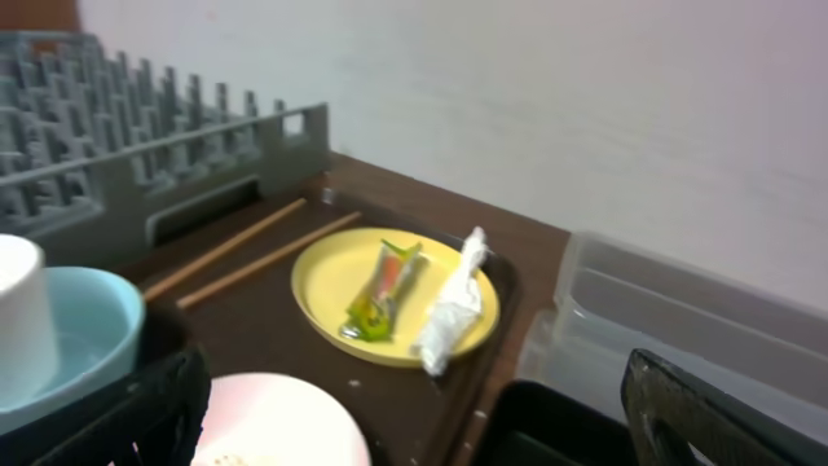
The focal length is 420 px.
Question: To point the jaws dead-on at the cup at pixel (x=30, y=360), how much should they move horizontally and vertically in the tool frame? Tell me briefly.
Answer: Go 20.7 centimeters left and 8.7 centimeters down.

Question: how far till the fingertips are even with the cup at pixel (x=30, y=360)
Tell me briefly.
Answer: I'd say 10.3 centimeters.

